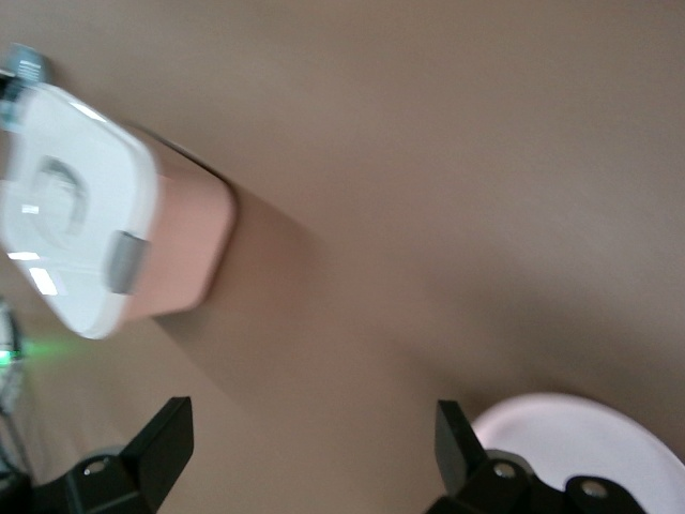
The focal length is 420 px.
### For the fingertips to meet the pink plate at 583,439, what sideways, vertical and forward/back shift is required? Reply in plain English.
20.9cm to the right, 10.9cm down and 16.1cm forward in the gripper frame.

### How far should the end effector advance along its axis to be level with the box at 86,214? Reply in plain English.
The box at 86,214: 33.3cm.

### Tell me whether the box at 86,214 sits left of the fingers. Write 1 for yes and 0 for no.
1

### Find the gripper-frame vertical offset from the pointing axis to the box at 86,214. Reply in plain English.
That's 7.4cm up, gripper frame.

